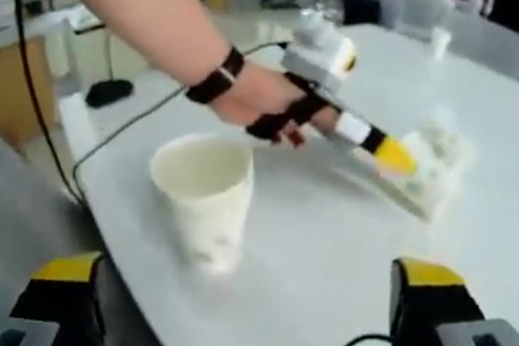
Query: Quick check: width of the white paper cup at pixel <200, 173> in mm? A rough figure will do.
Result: Around 54 mm across.
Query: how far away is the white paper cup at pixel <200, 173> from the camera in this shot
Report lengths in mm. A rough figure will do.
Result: The depth is 236 mm.
